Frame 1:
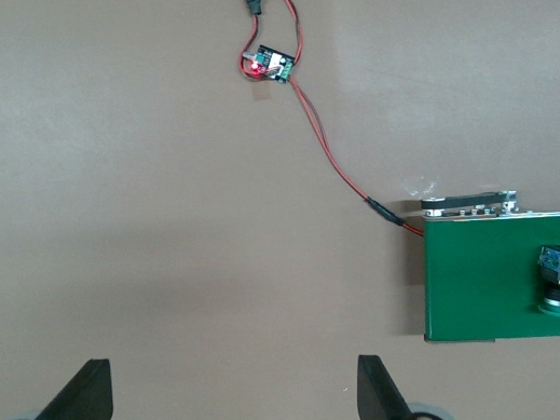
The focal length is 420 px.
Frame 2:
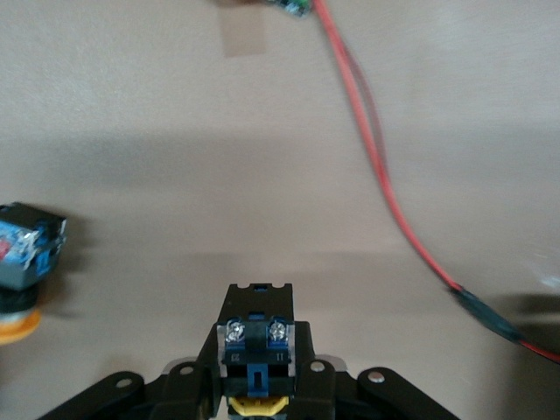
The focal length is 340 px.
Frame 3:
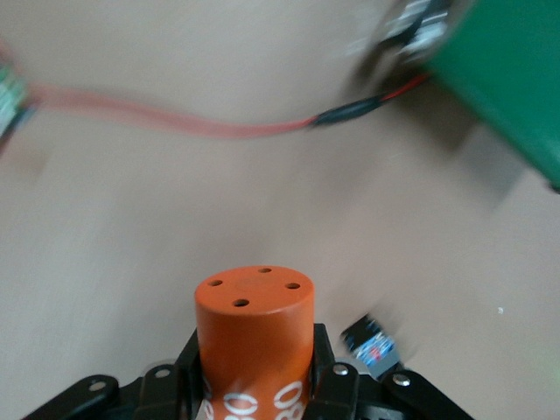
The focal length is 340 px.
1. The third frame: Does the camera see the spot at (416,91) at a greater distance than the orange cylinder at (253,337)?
Yep.
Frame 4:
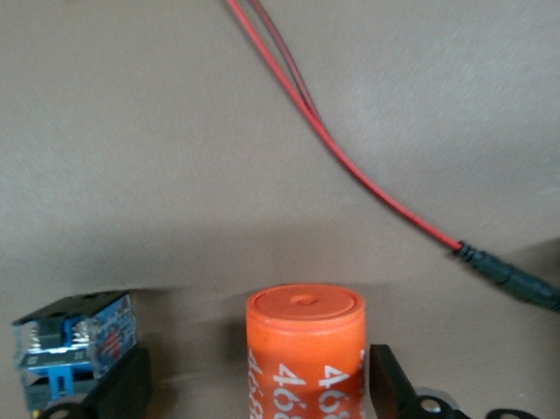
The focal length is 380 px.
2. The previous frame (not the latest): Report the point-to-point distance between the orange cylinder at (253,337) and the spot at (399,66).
241mm.
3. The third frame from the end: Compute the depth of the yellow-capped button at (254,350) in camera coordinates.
127mm.
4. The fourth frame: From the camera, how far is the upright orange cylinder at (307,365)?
122mm.
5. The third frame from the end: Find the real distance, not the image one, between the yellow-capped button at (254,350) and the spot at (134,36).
171mm.
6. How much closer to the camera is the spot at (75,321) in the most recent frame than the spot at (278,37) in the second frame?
41mm.
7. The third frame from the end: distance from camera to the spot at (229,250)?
215mm.
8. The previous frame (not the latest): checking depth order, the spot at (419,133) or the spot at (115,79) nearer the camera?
The spot at (115,79).
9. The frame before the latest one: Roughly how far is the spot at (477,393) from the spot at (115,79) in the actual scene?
457mm.
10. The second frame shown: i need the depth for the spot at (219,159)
199mm.
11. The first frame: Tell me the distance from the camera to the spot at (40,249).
585mm.
